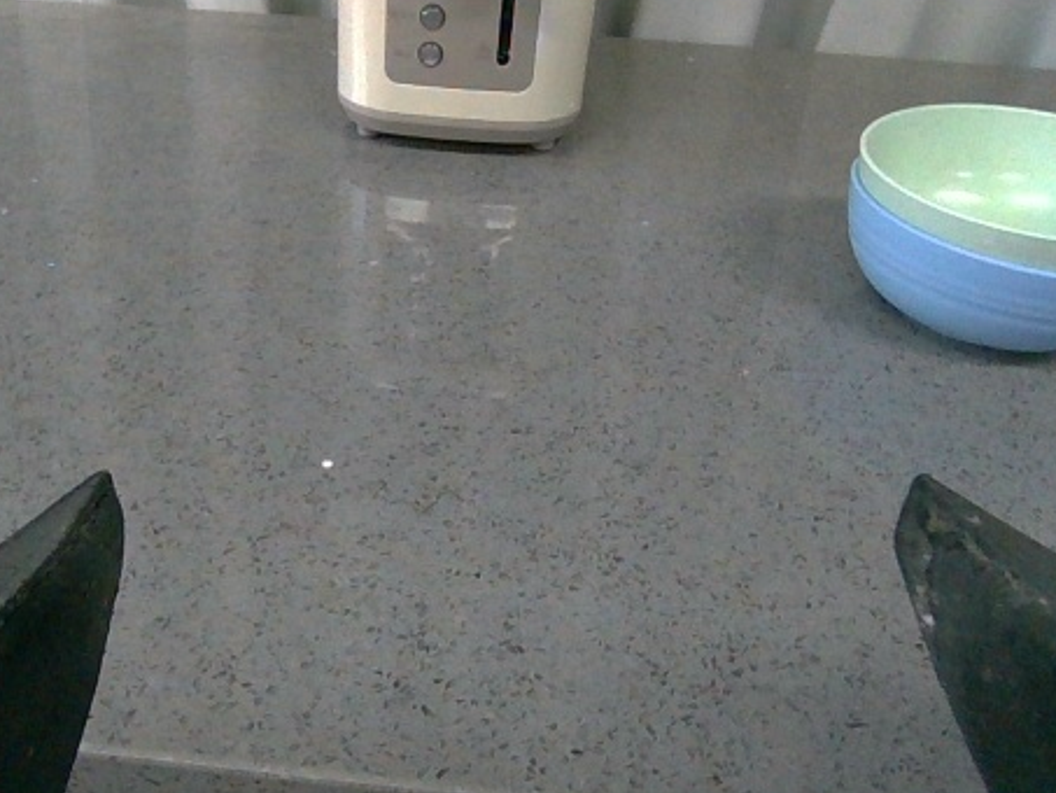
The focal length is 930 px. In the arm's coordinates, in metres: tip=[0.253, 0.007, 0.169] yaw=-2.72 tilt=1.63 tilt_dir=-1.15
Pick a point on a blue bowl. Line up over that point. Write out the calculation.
Blue bowl: at (982, 299)
Where the gripper would land: below the image
Offset right in the image ≈ 0.225 m
Offset up in the image ≈ 0.254 m
Image right, in the arm's axes = (cos(yaw), sin(yaw)) = (cos(-2.72), sin(-2.72)) = (-0.912, -0.409)
Image up, in the arm's axes = (-sin(yaw), cos(yaw)) = (0.409, -0.912)
Move = offset right * image right + offset up * image up = 0.225 * (-0.912, -0.409) + 0.254 * (0.409, -0.912) = (-0.101, -0.324) m
New position = tip + move = (0.253, 0.007) + (-0.101, -0.324) = (0.152, -0.317) m
Length of the move = sqrt((-0.101)^2 + (-0.324)^2) = 0.339 m
Lined up already (within 0.02 m)? 0.339 >= 0.02, so no
